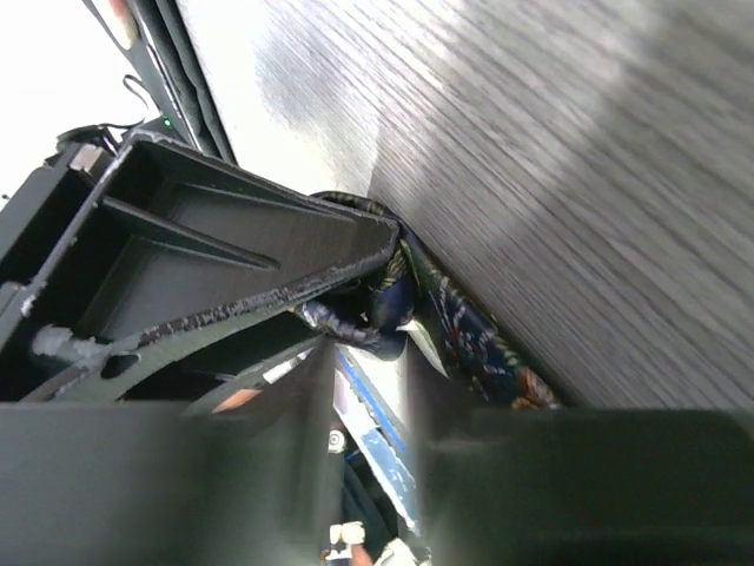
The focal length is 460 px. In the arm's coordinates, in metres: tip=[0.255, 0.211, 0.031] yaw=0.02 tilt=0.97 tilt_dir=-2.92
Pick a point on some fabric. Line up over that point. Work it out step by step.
Fabric: pixel (365, 313)
Going straight down, the gripper lands at: (415, 309)
Gap right in the image: about -0.005 m
Gap up in the image: about 0.008 m
Image right, in the arm's axes = (cos(yaw), sin(yaw)) = (cos(0.02), sin(0.02)) = (1.000, 0.020)
Image up, in the arm's axes = (-sin(yaw), cos(yaw)) = (-0.020, 1.000)
Move = gap right * image right + gap up * image up = -0.005 * (1.000, 0.020) + 0.008 * (-0.020, 1.000) = (-0.005, 0.008) m
New position = tip + move = (0.255, 0.211) + (-0.005, 0.008) = (0.250, 0.219) m
Distance to move = sqrt((-0.005)^2 + 0.008^2) = 0.009 m
Lined up before the move (within 0.02 m)? 0.009 < 0.02, so yes
